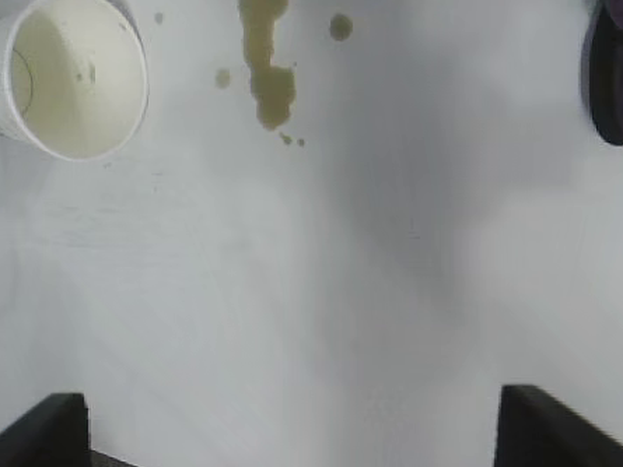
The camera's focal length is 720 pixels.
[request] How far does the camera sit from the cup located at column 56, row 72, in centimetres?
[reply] roughly 42.1 cm
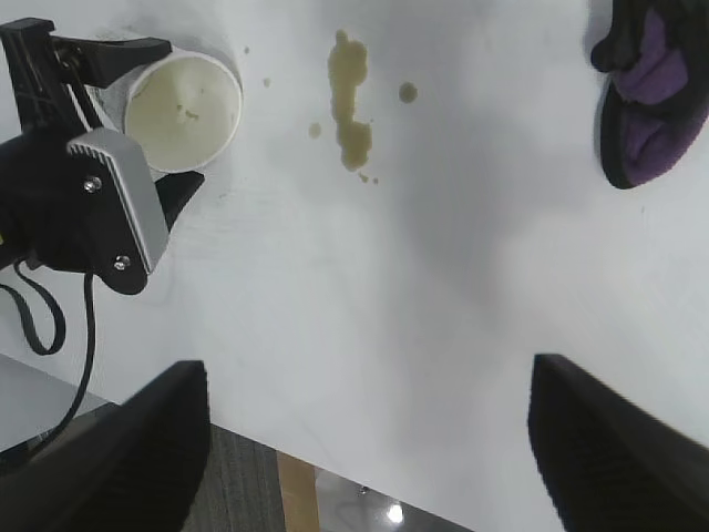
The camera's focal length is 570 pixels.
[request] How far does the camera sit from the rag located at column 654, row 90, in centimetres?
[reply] roughly 22.5 cm
